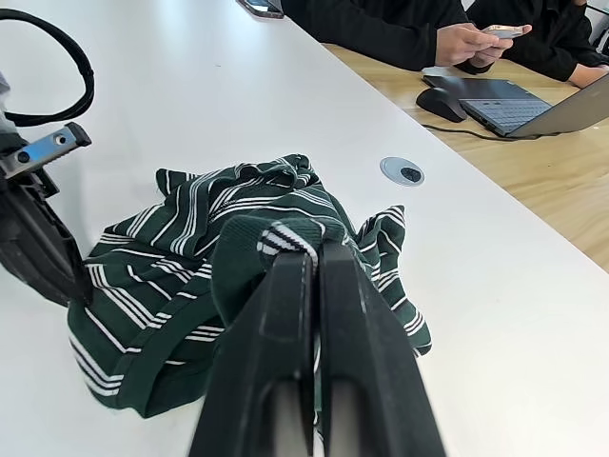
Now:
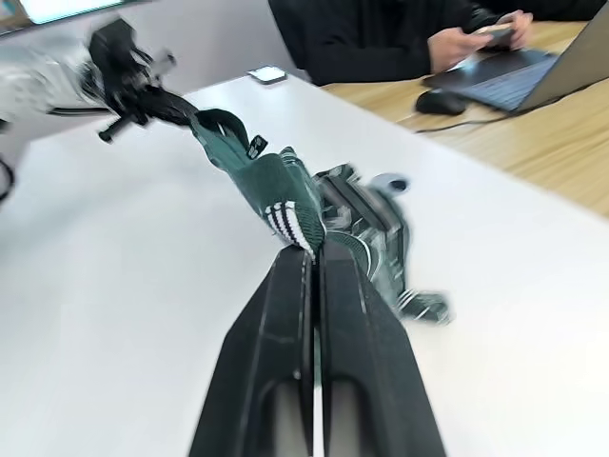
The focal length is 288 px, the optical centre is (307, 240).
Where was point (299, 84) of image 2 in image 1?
[298, 31]
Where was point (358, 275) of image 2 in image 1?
on the gripper
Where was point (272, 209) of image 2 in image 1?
moved
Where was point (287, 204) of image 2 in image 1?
moved
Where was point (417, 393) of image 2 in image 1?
on the gripper
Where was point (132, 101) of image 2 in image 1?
out of view
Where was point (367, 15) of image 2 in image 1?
out of view
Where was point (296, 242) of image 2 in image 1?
on the gripper
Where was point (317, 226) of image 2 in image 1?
on the gripper
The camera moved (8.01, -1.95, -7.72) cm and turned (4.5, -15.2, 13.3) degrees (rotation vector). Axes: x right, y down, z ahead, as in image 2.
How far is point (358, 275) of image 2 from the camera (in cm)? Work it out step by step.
In image 1: it moves with the camera, so can't triangulate
Depth by eye ≈ 7.0 cm
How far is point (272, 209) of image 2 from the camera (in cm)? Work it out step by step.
In image 1: it moved, so can't triangulate
Depth by eye ≈ 9.4 cm
